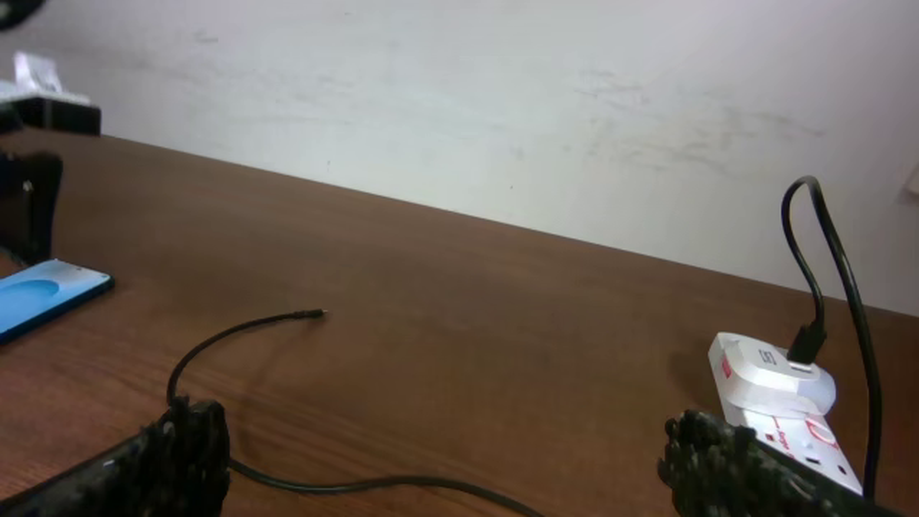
### Can you see if the phone is left of the fingertips? Write 1 for yes and 0 for no.
1

### Forward distance along the gripper's pointing direction, fingertips to the phone? Reply in plain English.
263mm in the pointing direction.

